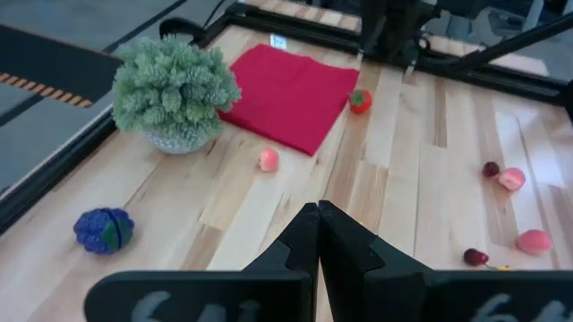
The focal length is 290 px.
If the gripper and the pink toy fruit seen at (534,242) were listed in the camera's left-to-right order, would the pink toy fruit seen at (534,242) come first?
No
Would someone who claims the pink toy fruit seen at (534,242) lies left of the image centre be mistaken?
Yes
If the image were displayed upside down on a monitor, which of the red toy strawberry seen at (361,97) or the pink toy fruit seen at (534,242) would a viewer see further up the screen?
The pink toy fruit
